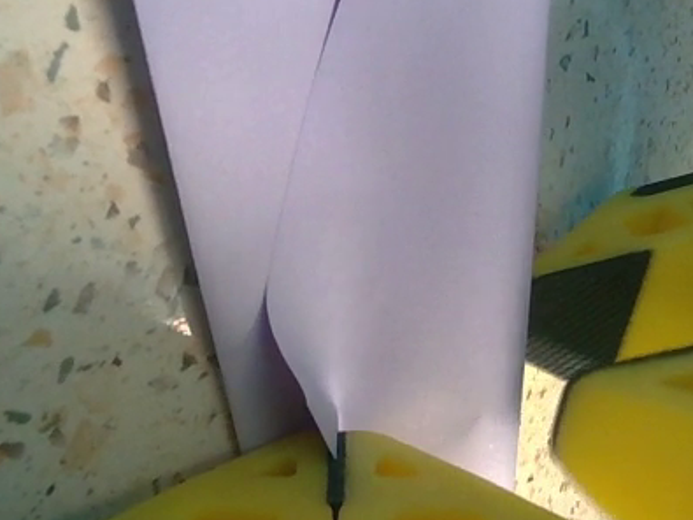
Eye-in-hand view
1. What's the vertical misalignment between the gripper heading and the paper at column 353, row 141, seen in the wrist cam?
4.3 centimetres up.
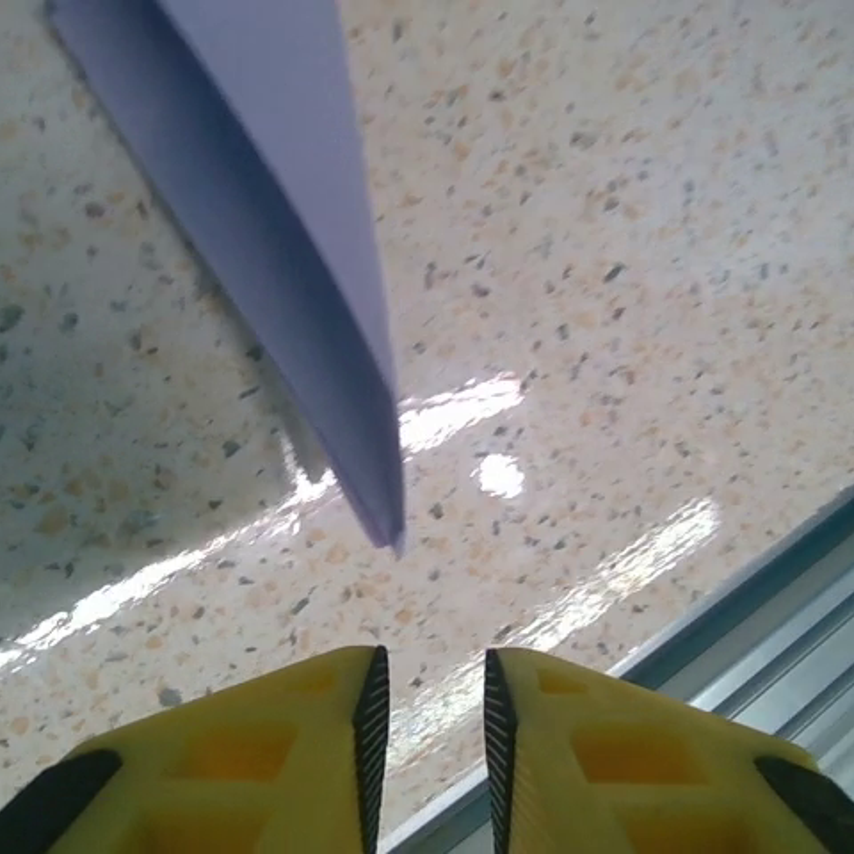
2. What's the vertical misalignment between the gripper heading and the paper at column 226, row 96, seen in the wrist cam?
7.0 centimetres up.
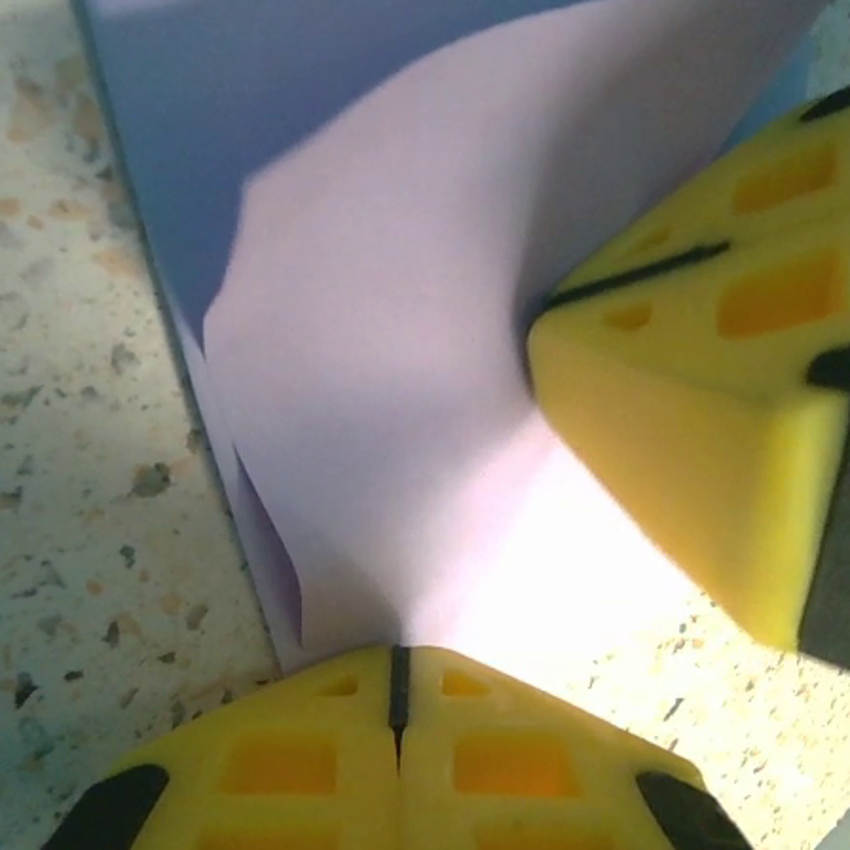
3. What's the vertical misalignment between the gripper heading and the paper at column 374, row 150, seen in the wrist cam?
6.3 centimetres up.
